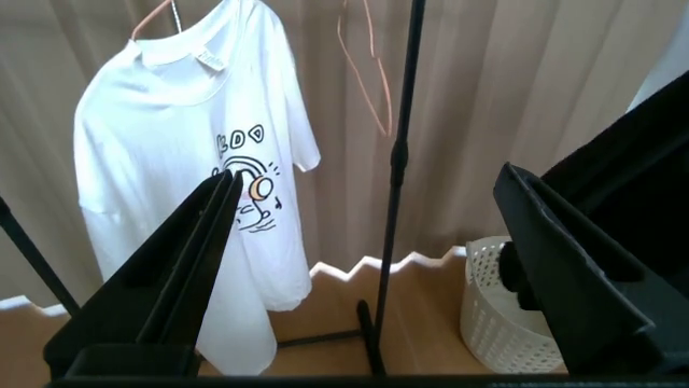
(1) Can you tell if the spot at pixel 455,134 is more than 3000 millimetres away from the camera?
Solution: Nope.
(2) What's nearer the camera in this picture, the spot at pixel 477,217 or the spot at pixel 241,57?
Solution: spot at pixel 241,57
(3) From where this photo was taken, how far away is the spot at pixel 60,152 in millimeters?
Solution: 932
